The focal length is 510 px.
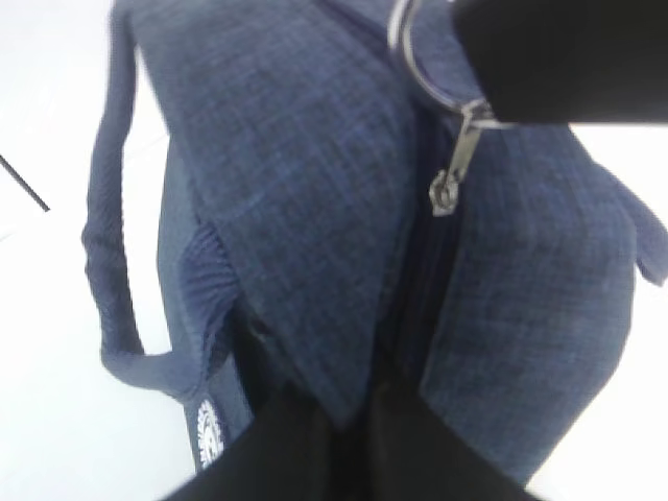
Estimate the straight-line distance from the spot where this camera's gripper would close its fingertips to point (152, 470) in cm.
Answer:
20.1

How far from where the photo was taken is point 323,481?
66mm

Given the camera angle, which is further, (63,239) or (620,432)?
(63,239)

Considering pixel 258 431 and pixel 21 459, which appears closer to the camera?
pixel 258 431

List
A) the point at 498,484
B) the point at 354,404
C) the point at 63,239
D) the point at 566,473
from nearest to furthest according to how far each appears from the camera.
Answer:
the point at 498,484, the point at 354,404, the point at 566,473, the point at 63,239

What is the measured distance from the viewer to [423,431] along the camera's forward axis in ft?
0.254

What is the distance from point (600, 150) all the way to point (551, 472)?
0.727 ft

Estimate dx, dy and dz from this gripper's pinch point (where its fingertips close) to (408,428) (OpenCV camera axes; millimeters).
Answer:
(9, -6, -42)

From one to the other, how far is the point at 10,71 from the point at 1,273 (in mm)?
147

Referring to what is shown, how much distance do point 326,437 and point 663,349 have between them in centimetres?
27.4

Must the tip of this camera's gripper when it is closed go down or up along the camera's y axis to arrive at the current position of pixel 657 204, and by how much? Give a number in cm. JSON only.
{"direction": "up", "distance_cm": 5.4}

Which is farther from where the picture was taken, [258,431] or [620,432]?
[620,432]

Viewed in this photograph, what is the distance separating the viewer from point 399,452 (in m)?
0.072

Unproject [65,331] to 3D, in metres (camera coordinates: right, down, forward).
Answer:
(-0.167, 0.061, 0.323)

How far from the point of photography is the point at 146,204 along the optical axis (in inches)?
14.64

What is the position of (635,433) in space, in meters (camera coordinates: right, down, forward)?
(0.151, 0.101, 0.260)

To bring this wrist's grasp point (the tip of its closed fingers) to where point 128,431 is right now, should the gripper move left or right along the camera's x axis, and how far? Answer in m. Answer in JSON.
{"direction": "left", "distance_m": 0.115}

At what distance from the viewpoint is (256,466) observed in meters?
0.068

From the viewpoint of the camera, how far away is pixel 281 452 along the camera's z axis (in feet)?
0.234

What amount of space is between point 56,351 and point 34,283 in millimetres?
58

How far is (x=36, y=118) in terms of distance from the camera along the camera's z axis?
15.03 inches

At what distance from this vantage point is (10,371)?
312mm

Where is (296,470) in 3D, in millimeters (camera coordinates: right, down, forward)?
(-5, 31, 67)

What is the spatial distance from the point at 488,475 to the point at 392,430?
0.016 m

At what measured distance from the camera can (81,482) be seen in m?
0.271

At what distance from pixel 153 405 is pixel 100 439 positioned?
32 millimetres

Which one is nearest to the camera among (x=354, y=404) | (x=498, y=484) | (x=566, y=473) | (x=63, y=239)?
(x=498, y=484)
